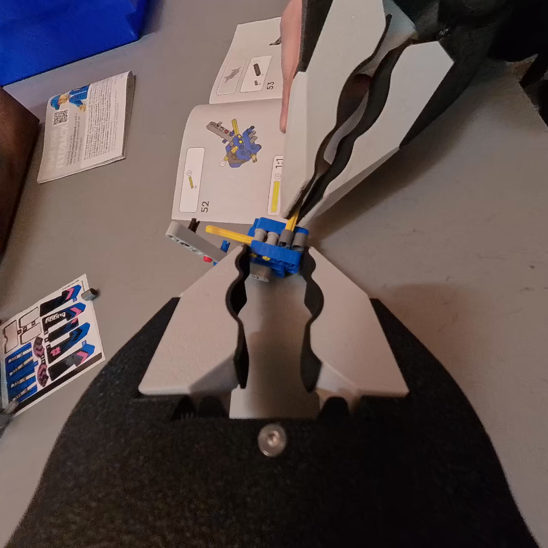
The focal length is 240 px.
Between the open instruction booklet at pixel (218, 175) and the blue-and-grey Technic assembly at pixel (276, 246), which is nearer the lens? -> The blue-and-grey Technic assembly.
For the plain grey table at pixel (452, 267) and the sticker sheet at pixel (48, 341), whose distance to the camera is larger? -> The sticker sheet.
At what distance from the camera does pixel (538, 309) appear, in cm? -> 12.8 cm.
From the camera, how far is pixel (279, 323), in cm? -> 15.5 cm.
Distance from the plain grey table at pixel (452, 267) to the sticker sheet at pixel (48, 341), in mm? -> 291 mm.
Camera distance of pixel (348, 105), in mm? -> 176 mm.
